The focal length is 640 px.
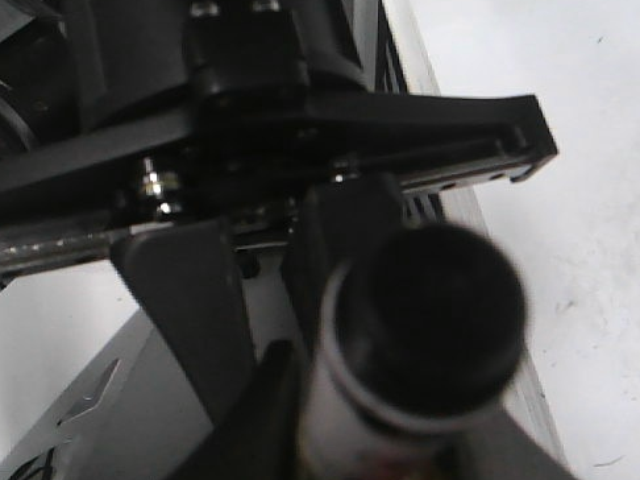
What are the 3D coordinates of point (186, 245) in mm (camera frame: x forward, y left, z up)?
(127, 26, -1)

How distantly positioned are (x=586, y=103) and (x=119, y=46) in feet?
0.770

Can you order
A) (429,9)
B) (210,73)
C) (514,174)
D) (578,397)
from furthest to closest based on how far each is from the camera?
1. (429,9)
2. (578,397)
3. (514,174)
4. (210,73)

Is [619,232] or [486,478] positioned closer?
[486,478]

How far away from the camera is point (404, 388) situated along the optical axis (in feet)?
0.186

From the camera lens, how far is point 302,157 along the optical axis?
0.455ft

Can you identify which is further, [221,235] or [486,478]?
[221,235]

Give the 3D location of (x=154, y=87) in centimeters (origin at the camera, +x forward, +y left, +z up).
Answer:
(12.2, 3.1, 2.9)

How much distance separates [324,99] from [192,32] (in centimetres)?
2.9

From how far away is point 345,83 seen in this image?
0.135 m

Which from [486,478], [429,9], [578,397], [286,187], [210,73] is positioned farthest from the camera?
[429,9]

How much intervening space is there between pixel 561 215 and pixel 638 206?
0.035 metres

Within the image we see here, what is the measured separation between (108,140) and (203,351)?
0.045m

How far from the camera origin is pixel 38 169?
12.7 centimetres

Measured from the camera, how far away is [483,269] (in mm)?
57

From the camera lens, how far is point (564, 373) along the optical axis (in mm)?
267

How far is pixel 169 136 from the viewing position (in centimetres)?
12.2

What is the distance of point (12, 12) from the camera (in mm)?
344

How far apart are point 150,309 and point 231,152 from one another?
34 mm

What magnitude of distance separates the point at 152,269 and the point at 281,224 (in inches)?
1.32

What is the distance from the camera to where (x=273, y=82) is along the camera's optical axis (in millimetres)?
116

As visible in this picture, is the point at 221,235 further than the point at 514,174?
No

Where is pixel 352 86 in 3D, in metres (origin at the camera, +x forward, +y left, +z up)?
(0.137, -0.007, 0.033)
